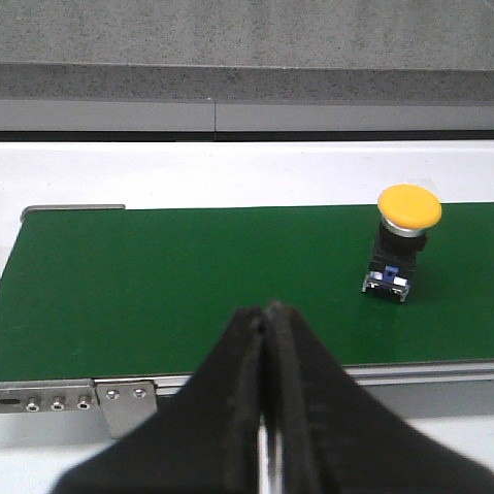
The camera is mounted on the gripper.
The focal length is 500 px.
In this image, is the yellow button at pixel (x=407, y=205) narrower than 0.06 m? yes
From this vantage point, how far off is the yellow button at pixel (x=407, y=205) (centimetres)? 31.5 cm
